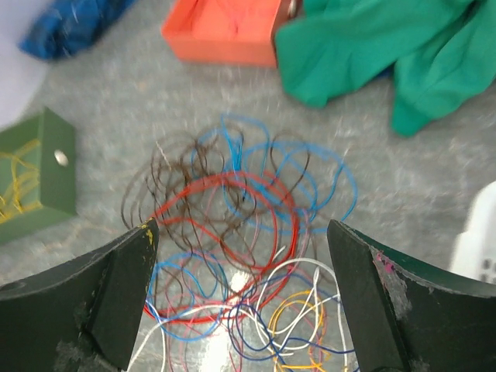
<question>If I pad the canvas so the green garment at <452, 69> ends up centred, which side needs the extra padding, right or left? Format: JSON</question>
<answer>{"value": "right"}</answer>
<question>Drag the green garment at <452, 69> horizontally toward the nearest side edge of the frame. Which of its sides is at the back, left or right? Format: JSON</question>
<answer>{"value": "left"}</answer>
